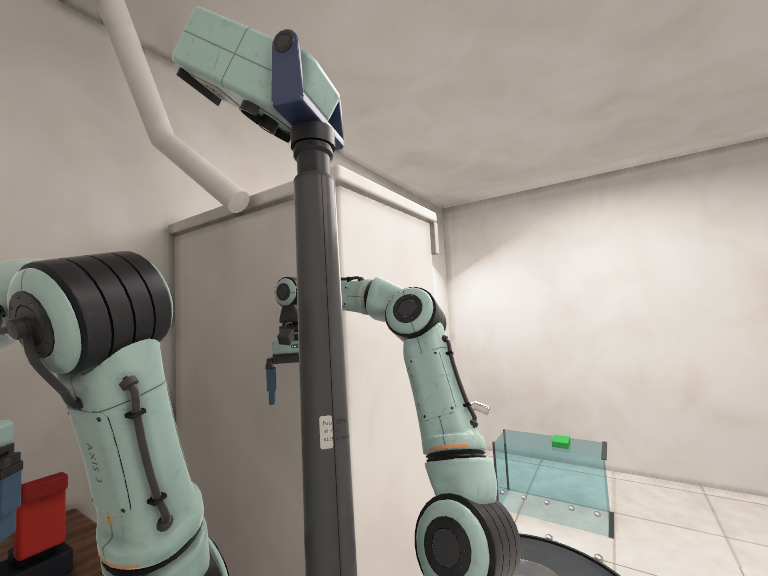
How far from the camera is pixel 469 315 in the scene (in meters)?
3.318

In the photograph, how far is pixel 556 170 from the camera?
2.657m

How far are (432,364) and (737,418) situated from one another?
9.718ft

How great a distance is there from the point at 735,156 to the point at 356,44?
2675mm

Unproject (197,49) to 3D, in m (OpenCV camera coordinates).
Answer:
(-0.245, -0.313, 0.460)

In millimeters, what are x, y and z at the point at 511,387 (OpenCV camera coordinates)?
(1124, 877, 3091)

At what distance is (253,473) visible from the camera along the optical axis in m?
1.013

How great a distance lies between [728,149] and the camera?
93.45 inches

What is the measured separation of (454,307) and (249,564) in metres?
2.691

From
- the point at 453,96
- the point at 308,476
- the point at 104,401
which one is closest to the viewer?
the point at 104,401

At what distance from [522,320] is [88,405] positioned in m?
3.135

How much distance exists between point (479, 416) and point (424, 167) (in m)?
2.256

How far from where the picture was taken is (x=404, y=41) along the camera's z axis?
131.1 centimetres

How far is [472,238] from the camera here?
332.6 centimetres

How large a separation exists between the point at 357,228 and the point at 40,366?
0.721 metres

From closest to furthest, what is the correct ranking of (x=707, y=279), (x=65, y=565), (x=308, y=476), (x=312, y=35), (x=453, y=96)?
(x=308, y=476) → (x=65, y=565) → (x=312, y=35) → (x=453, y=96) → (x=707, y=279)

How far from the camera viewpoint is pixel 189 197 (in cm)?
136.7

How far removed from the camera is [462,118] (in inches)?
73.32

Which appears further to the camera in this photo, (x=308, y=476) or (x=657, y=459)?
(x=657, y=459)

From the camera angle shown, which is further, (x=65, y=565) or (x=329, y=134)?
(x=65, y=565)

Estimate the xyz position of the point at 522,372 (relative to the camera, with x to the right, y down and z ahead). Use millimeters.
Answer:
(1203, 734, 3045)

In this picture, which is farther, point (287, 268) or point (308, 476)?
point (287, 268)

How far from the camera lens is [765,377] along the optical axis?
224.5 centimetres
